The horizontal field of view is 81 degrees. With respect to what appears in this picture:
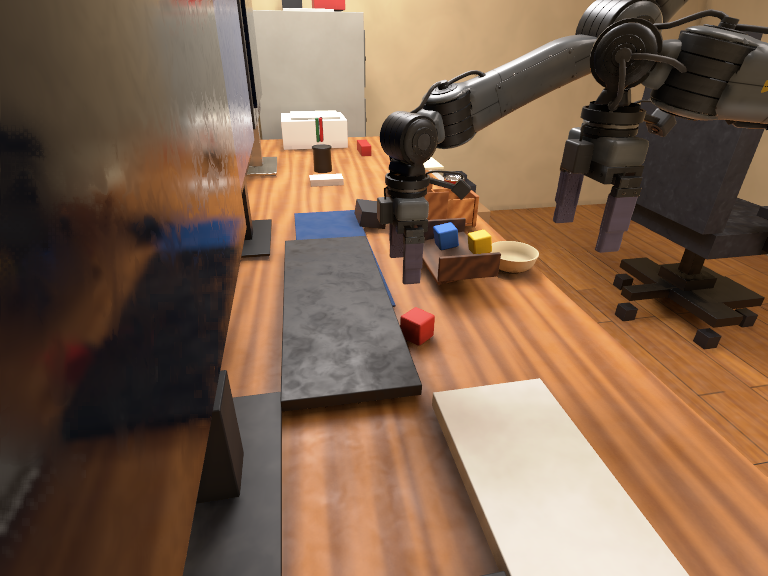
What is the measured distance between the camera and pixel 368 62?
309.9 cm

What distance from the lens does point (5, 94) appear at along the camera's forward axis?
15.4cm

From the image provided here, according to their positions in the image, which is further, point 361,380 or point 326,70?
point 326,70

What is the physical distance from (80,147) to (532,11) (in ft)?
12.086

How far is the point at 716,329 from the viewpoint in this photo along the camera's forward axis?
2.283 meters

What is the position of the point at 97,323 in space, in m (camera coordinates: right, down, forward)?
(-0.132, 0.016, 0.207)

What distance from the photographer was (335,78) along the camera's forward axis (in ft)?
8.254

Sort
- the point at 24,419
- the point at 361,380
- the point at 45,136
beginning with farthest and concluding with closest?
the point at 361,380 > the point at 45,136 > the point at 24,419

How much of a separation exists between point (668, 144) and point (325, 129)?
1.596m

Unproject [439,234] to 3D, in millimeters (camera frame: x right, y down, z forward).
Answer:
(134, -130, 1086)

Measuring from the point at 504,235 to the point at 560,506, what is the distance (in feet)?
9.787

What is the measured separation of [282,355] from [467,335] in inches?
14.13

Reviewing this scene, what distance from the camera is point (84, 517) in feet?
0.593

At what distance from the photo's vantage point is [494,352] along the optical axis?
0.838 m

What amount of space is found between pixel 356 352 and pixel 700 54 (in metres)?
0.601

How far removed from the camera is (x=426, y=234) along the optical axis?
1168 mm

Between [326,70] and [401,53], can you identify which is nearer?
[326,70]

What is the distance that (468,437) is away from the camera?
612mm

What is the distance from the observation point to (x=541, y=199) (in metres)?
3.879

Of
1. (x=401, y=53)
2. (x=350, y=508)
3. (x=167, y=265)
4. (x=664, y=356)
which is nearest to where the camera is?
(x=167, y=265)

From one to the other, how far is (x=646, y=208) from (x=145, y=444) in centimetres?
247.1

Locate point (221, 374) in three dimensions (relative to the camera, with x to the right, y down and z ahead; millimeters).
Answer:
(-193, 103, 534)

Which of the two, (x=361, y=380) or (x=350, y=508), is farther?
(x=361, y=380)
